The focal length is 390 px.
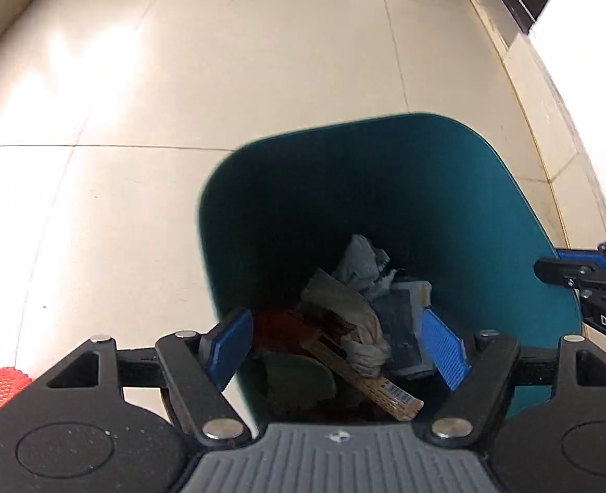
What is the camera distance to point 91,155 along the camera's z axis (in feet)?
1.919

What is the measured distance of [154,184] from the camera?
1.869 feet

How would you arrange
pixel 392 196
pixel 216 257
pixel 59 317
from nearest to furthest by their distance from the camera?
pixel 216 257
pixel 392 196
pixel 59 317

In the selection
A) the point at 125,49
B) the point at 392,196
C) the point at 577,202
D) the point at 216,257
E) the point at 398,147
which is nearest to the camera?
the point at 216,257

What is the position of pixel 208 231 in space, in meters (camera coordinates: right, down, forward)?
(-0.057, -0.009, 0.229)

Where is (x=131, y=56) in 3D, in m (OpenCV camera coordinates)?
(-0.378, -0.398, 0.703)

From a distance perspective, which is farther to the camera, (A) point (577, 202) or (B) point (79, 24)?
(B) point (79, 24)

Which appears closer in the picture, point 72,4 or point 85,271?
point 85,271

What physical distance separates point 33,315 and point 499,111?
3.086ft

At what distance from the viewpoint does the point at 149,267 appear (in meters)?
0.511

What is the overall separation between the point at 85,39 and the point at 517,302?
99.0 cm

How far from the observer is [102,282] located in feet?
1.622

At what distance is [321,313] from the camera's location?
42.8 centimetres

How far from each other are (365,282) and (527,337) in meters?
0.187

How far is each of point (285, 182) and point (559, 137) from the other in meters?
0.603

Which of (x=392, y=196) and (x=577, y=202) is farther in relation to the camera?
(x=577, y=202)

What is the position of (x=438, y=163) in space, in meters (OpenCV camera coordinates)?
(0.114, -0.070, 0.309)

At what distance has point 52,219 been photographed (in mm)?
528

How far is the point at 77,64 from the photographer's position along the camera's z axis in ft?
2.250

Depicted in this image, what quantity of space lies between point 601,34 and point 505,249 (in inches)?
21.55

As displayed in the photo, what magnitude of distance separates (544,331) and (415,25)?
0.860 metres

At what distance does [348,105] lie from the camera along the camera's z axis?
680 millimetres

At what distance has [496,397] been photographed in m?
0.067
